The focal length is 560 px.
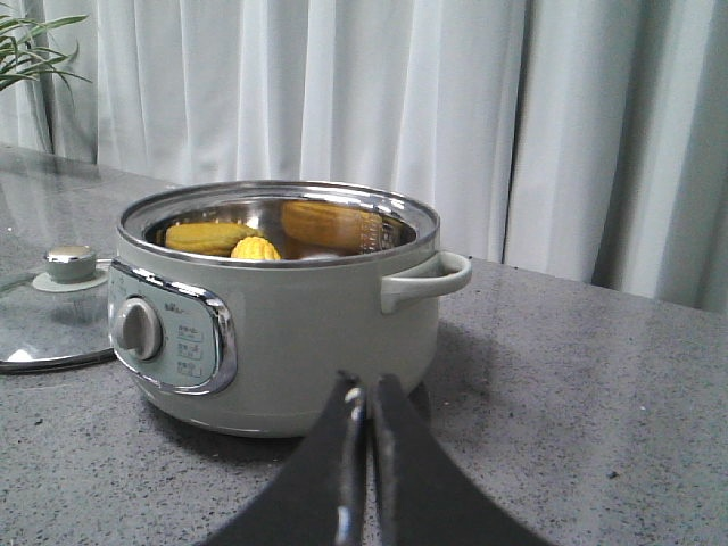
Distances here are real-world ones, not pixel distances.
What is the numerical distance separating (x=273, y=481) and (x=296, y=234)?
47.0 centimetres

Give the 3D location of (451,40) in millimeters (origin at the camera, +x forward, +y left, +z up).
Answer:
(697, -103, 275)

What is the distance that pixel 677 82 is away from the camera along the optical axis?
1.947ft

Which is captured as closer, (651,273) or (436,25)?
(651,273)

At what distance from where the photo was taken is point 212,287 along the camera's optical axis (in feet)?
1.100

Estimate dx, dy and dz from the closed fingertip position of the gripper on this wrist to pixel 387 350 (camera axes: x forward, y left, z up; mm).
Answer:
(252, -12, -28)

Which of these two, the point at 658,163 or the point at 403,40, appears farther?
the point at 403,40

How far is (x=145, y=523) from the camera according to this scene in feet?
1.031

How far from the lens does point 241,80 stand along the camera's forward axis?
0.948 m

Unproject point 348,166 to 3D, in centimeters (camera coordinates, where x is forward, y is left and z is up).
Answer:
(88.7, 3.2, 15.1)

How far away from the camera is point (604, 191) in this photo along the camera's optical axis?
677mm

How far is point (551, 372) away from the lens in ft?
1.585

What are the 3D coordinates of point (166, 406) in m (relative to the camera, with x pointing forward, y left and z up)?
(0.379, 0.136, -0.098)

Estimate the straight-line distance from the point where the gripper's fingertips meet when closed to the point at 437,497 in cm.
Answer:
4.8

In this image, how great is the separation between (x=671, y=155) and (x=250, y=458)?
0.534 m

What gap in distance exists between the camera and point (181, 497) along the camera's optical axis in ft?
1.093

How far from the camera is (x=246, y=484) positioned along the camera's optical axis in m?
0.346

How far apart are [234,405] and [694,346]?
0.444 m

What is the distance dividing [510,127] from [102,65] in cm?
90.4

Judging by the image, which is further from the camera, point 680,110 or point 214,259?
point 680,110

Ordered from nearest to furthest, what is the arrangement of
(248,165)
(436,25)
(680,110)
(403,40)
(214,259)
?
(214,259), (680,110), (436,25), (403,40), (248,165)

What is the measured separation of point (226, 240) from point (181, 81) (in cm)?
68.0

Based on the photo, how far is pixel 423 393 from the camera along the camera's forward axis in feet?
1.451

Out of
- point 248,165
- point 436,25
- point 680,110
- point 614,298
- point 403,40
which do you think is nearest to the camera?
point 680,110

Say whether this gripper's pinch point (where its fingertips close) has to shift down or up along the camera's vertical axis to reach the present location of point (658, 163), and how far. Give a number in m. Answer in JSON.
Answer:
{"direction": "up", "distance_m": 0.140}

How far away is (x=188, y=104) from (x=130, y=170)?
0.902ft

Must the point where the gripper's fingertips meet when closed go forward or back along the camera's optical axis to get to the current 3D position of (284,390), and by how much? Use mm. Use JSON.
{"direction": "forward", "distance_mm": 233}
